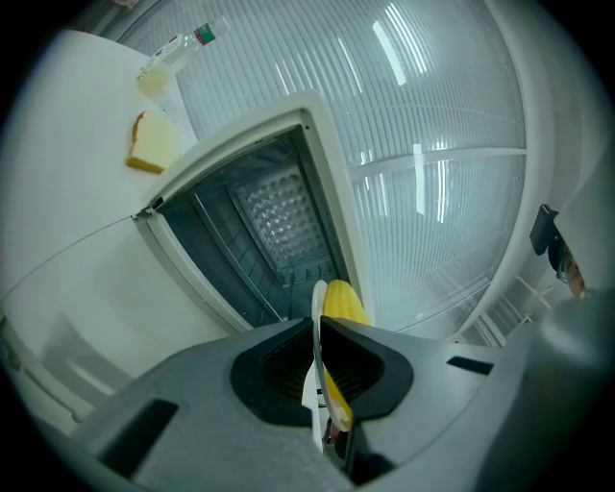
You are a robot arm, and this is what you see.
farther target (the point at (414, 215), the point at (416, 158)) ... the point at (414, 215)
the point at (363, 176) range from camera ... 38.8 centimetres
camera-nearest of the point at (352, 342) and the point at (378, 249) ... the point at (352, 342)
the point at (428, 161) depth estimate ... 36.5 centimetres
